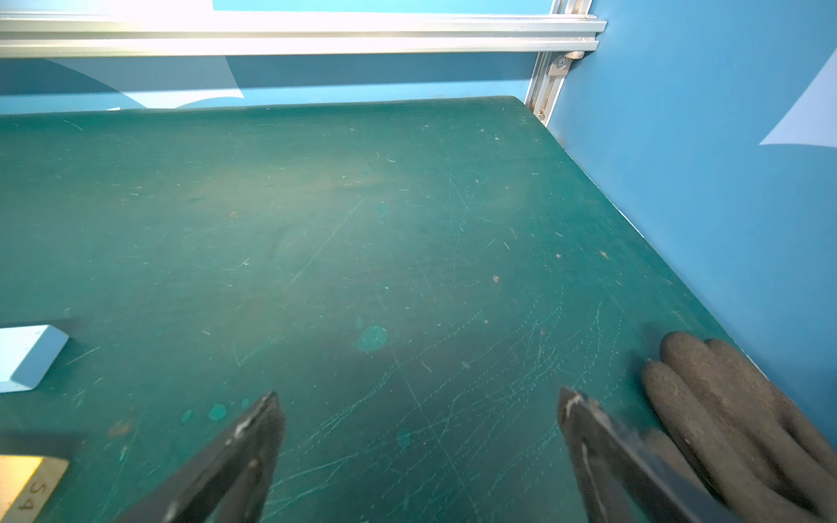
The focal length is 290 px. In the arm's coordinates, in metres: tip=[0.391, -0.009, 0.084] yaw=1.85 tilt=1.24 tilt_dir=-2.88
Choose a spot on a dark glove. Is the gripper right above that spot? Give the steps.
Dark glove: pixel (734, 407)
Where the gripper would land: (417, 474)
Gap right in the picture ≈ 0.169 m
Gap up in the picture ≈ 0.028 m
Picture right, in the arm's axes = (cos(yaw), sin(yaw)) = (cos(1.85), sin(1.85)) = (-0.276, 0.961)
Picture up, in the arm's axes = (-sin(yaw), cos(yaw)) = (-0.961, -0.276)
Move = gap right × picture right + gap up × picture up = 0.169 × (-0.276, 0.961) + 0.028 × (-0.961, -0.276) = (-0.074, 0.155) m
New position = tip + move = (0.391, -0.009) + (-0.074, 0.155) = (0.317, 0.146) m
Distance to move = √((-0.074)² + 0.155²) = 0.172 m
Lined up (within 0.02 m)? 0.172 ≥ 0.02, so no
